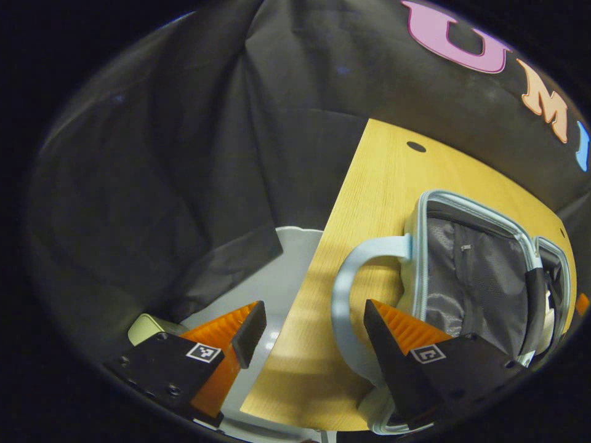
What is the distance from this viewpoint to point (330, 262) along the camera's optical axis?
204 millimetres

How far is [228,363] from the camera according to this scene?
0.210 feet

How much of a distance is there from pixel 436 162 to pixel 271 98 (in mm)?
532

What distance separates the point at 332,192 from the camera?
0.822 metres

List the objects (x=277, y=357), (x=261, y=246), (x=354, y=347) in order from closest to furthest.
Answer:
(x=354, y=347)
(x=277, y=357)
(x=261, y=246)

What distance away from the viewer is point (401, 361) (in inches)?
2.27

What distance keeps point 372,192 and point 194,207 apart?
57.8cm

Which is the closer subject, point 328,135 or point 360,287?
point 360,287

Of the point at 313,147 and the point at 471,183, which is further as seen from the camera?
the point at 313,147

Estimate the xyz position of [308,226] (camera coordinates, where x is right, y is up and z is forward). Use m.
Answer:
(0.073, -0.029, 1.097)

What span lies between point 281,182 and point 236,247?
380 millimetres

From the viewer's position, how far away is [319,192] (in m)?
0.840

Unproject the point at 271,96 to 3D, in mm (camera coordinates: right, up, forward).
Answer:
(-91, 453, 512)

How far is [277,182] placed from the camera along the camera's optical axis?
0.855m

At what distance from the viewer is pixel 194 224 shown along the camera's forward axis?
2.143 ft

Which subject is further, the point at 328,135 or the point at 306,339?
the point at 328,135

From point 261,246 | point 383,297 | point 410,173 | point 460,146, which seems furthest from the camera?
point 261,246

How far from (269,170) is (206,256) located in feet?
1.595

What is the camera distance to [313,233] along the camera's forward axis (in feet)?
3.598

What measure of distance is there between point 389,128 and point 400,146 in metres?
0.132

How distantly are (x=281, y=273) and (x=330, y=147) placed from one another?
69.0cm

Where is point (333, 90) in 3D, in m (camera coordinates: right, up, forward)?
(0.100, 0.445, 0.455)

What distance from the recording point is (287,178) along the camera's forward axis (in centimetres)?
81.7
